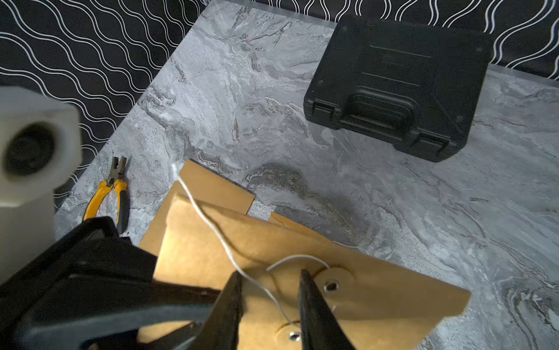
how far till the fingertips are even with the black case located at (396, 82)
Answer:
269 millimetres
how much to nudge the hand left or right for the black case
Answer:
right by 194 millimetres
What's the end-effector-frame vertical offset between the gripper's line and the black case?
Answer:
up by 68 millimetres
